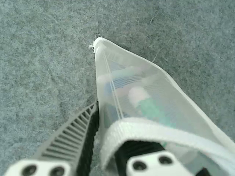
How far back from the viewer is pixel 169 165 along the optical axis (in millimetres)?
68

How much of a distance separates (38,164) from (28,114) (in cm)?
20.7

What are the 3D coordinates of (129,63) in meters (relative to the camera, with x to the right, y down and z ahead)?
(0.019, -0.039, 0.263)

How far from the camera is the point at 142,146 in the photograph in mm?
87

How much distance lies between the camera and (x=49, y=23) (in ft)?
0.802

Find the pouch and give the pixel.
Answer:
(154, 91)

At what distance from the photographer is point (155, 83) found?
0.271m

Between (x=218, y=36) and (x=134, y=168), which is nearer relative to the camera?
(x=134, y=168)

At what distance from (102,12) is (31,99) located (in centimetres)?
17.3

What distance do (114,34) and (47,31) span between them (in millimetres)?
102

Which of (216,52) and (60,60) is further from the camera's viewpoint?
(216,52)

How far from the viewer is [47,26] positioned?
244mm

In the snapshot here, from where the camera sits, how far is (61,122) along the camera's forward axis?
0.265 meters

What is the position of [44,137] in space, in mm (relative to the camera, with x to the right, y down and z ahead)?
(-114, 77, 261)

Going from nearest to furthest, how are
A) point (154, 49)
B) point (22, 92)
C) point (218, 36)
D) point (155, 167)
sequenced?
point (155, 167)
point (22, 92)
point (154, 49)
point (218, 36)

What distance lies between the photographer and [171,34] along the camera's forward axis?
0.974 ft

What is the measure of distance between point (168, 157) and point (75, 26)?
9.33 inches

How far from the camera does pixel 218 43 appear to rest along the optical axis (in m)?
0.327
